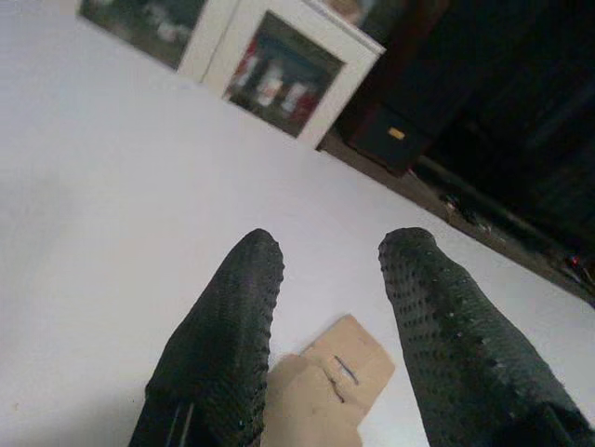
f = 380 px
Prompt: Which has the larger depth value, the spot at (106, 257) or the spot at (335, 93)?
(A) the spot at (335, 93)
(B) the spot at (106, 257)
Response: A

Prompt: How far back from the lens is the spot at (316, 139)?
(A) 22 in
(B) 12 in
(C) 39 in
(D) 7 in
Response: C

Prompt: does the spot at (18, 390) exceed 9 in in distance from the camera
(A) Yes
(B) No
Response: B

Prompt: Give the depth of the spot at (46, 259) relative to the camera.
(A) 7 in
(B) 27 in
(C) 14 in
Response: A

